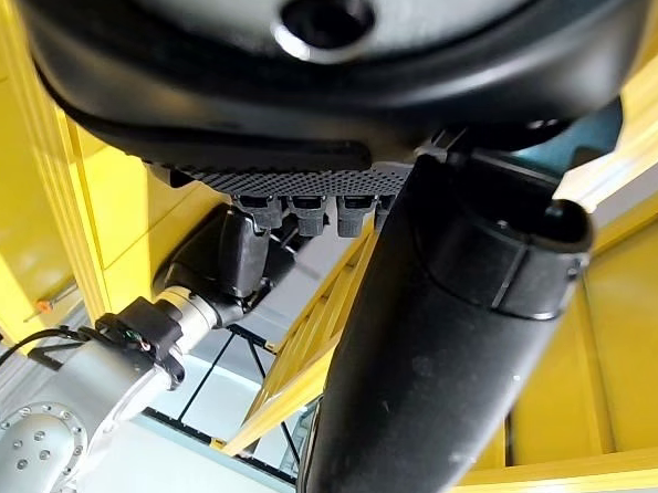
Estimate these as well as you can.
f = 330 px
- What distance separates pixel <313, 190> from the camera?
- Approximately 0.096 m.
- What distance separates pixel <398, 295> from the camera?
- Approximately 0.062 m.
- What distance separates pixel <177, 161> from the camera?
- Approximately 0.066 m.
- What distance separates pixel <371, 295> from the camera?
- Approximately 0.069 m.
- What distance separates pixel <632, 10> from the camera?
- Approximately 0.038 m.
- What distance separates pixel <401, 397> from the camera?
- Approximately 0.065 m.
